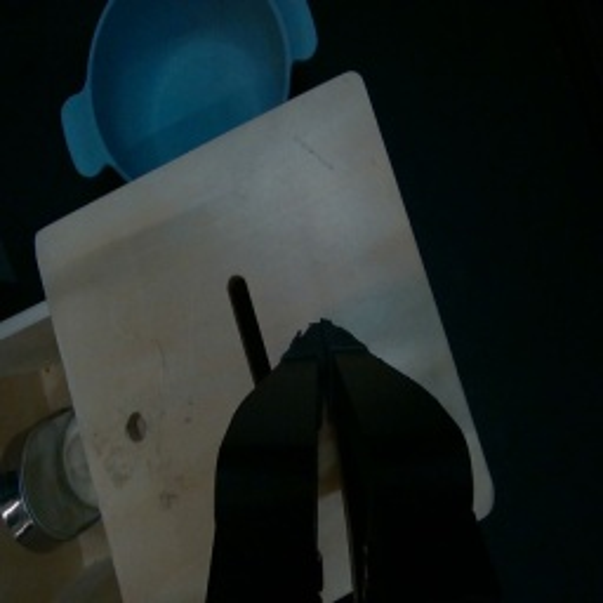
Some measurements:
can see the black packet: false
